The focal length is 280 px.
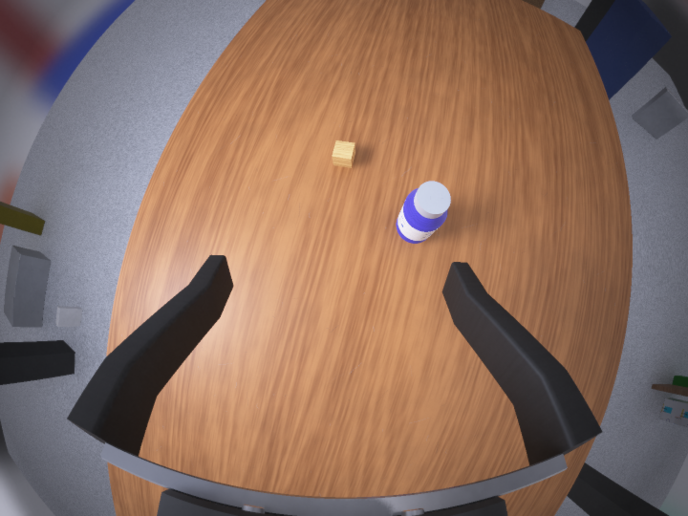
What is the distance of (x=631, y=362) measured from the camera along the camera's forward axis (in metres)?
1.019

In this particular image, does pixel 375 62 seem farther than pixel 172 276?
Yes

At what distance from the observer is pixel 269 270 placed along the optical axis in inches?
12.13

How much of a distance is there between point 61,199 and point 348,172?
2.748m

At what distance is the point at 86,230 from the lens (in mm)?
1374

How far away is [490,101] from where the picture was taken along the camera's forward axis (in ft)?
1.083

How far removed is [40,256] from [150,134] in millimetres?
1482

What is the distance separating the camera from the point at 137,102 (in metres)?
1.528

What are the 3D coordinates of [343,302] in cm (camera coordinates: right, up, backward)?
(-0.1, -4.8, -29.8)

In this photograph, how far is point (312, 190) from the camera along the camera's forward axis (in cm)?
32.0

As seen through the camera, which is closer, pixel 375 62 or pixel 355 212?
pixel 355 212

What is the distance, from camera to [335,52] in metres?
0.358

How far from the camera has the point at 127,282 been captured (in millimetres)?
318

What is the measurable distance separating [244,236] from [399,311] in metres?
0.201

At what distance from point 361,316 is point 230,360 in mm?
165

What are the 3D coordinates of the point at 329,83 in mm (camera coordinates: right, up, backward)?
(-22, 254, -347)
